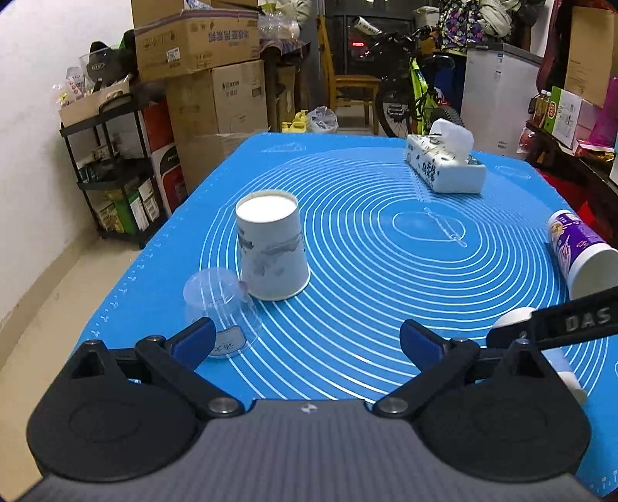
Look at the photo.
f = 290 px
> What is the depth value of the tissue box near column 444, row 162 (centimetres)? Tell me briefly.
36.8 cm.
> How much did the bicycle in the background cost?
The photo can't show that.
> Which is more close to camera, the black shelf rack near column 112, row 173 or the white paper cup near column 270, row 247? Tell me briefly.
Should be the white paper cup.
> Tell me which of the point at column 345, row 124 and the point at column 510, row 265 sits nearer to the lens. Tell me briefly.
The point at column 510, row 265 is closer to the camera.
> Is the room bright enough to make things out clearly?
Yes, the room is well lit and most things on the table are easy to make out.
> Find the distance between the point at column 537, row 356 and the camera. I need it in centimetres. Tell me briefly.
Approximately 7.0 cm.
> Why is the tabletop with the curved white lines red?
The tabletop is actually blue, with the white lines running across it.
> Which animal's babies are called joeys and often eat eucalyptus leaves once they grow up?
That's the koala, a marsupial that lives in Australia.
